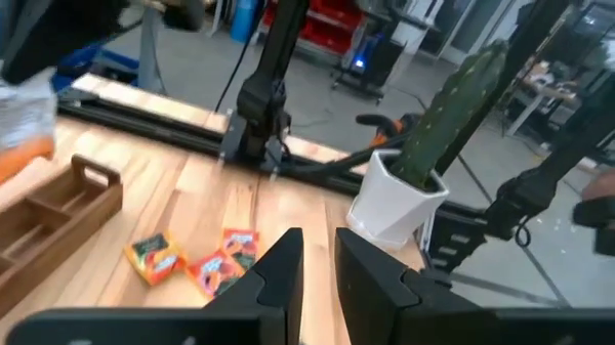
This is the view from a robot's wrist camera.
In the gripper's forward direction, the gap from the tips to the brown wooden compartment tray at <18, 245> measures 246 millimetres.
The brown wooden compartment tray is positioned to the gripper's left.
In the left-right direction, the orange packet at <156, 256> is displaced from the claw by 190 millimetres to the left.
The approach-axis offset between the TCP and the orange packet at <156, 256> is 287 millimetres.
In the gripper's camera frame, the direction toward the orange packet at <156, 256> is down.
